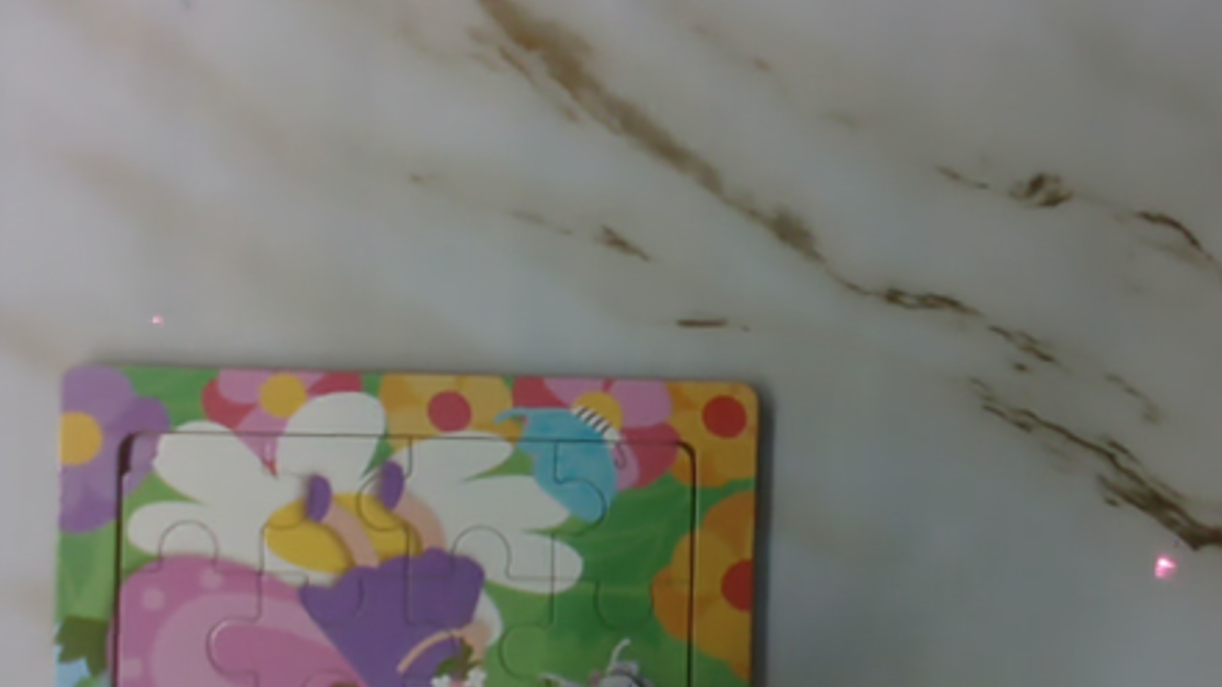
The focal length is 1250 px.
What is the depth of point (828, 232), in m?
0.269
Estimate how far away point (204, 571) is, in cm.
26.8
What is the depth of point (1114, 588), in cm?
26.9
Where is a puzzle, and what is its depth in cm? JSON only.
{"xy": [413, 607], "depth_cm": 26.6}
